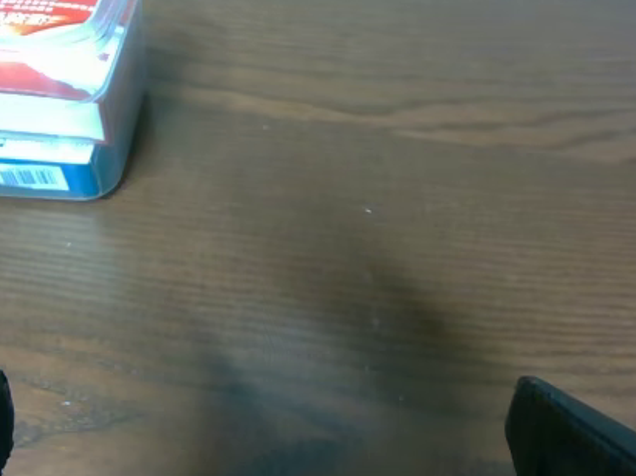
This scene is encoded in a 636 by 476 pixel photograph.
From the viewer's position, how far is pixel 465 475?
20.0 centimetres

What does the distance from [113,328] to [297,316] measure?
8.1 cm

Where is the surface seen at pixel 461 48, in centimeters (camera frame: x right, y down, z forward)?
(10.3, -13.7, 37.4)

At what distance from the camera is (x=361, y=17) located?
38.0 centimetres

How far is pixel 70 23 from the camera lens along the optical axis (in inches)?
8.80

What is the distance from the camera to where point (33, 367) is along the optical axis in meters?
0.193

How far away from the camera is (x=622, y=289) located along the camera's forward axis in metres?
0.267

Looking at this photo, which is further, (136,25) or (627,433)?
(136,25)

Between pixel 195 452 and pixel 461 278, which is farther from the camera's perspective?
pixel 461 278

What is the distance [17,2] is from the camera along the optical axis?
0.743ft

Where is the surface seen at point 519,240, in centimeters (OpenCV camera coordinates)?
(10.3, 0.1, 27.4)

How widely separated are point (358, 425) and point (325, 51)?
25.0 cm

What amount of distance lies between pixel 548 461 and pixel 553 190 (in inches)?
9.45

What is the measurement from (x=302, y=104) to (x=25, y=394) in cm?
21.9

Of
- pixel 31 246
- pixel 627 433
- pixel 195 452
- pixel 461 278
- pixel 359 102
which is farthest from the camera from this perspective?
pixel 359 102

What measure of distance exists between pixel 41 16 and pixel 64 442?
0.630 ft

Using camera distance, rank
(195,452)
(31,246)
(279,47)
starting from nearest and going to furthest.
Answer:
(195,452), (31,246), (279,47)

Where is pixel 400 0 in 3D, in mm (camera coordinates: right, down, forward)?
(64, -188, 403)

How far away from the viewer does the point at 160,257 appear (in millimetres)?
233

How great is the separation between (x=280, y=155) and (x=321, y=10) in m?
0.159

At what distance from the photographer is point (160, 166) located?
26.5cm

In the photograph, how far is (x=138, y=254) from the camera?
232 millimetres

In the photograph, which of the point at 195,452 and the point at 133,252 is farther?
the point at 133,252
